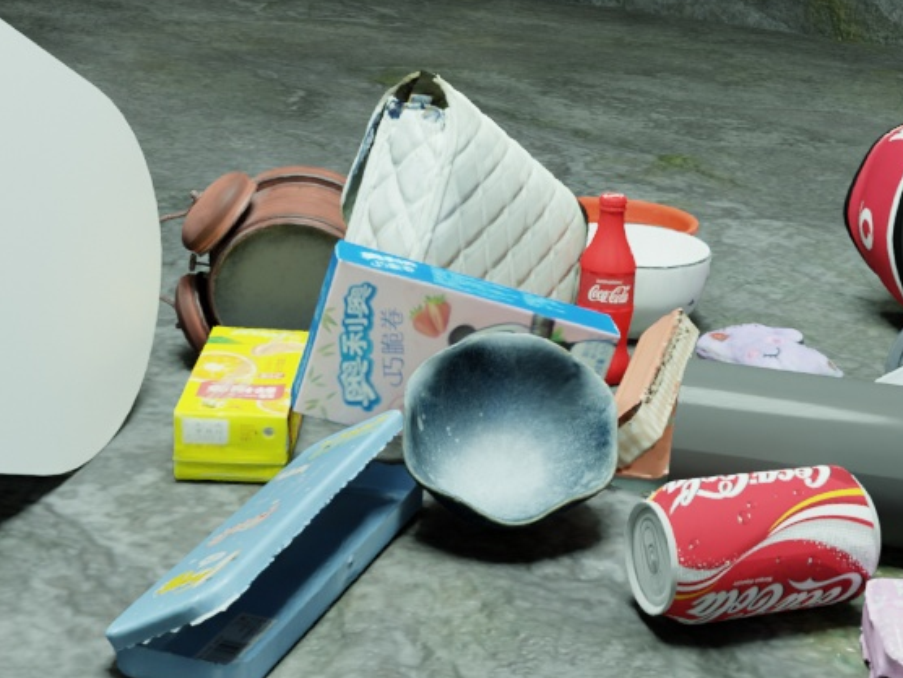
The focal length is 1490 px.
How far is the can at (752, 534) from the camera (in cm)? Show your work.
Edge pixels: (624, 560), (879, 527)
Physical size ~ 11.7 cm
Size in the image = sqrt((879 - 624)**2 + (560 - 527)**2) = 257 px
Distance = focal length * physical size / size in the image = 1490 * 11.7 / 257 = 67.8 cm
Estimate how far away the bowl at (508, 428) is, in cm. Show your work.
Edge pixels: (402, 428), (616, 428)
Physical size ~ 10.7 cm
Size in the image = 616 - 402 = 214 px
Distance = focal length * physical size / size in the image = 1490 * 10.7 / 214 = 74.5 cm
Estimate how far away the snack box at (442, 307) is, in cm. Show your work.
Edge pixels: (315, 313), (603, 392)
Physical size ~ 15.7 cm
Size in the image = sqrt((603 - 315)**2 + (392 - 313)**2) = 299 px
Distance = focal length * physical size / size in the image = 1490 * 15.7 / 299 = 78.2 cm
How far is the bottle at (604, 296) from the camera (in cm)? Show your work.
Edge pixels: (615, 192), (609, 384)
Physical size ~ 12.1 cm
Size in the image = sqrt((615 - 609)**2 + (384 - 192)**2) = 192 px
Distance = focal length * physical size / size in the image = 1490 * 12.1 / 192 = 93.9 cm
